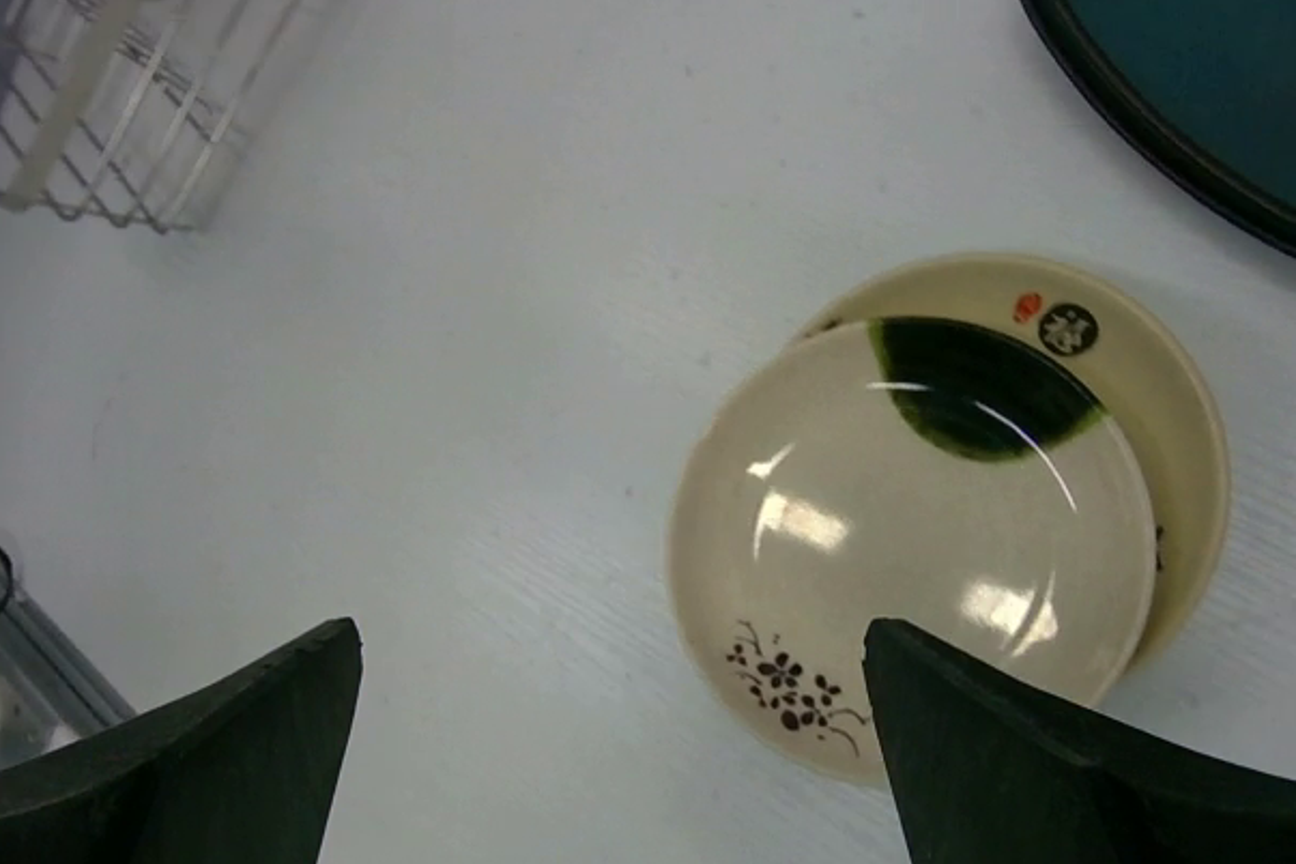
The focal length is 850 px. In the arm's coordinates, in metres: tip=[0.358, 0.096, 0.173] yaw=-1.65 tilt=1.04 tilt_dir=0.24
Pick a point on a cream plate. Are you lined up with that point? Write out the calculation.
Cream plate: at (916, 469)
Where the gripper would land if lowered straight down: (830, 622)
Offset right in the picture ≈ 0.030 m
Offset up in the picture ≈ 0.051 m
Picture right, in the arm's axes = (cos(yaw), sin(yaw)) = (cos(-1.65), sin(-1.65)) = (-0.079, -0.997)
Picture up, in the arm's axes = (-sin(yaw), cos(yaw)) = (0.997, -0.079)
Move = offset right × picture right + offset up × picture up = 0.030 × (-0.079, -0.997) + 0.051 × (0.997, -0.079) = (0.048, -0.034) m
Target = tip + move = (0.358, 0.096) + (0.048, -0.034) = (0.406, 0.062) m
Distance to move = √(0.048² + (-0.034)²) = 0.059 m
Lined up (within 0.02 m)? 0.059 ≥ 0.02, so no
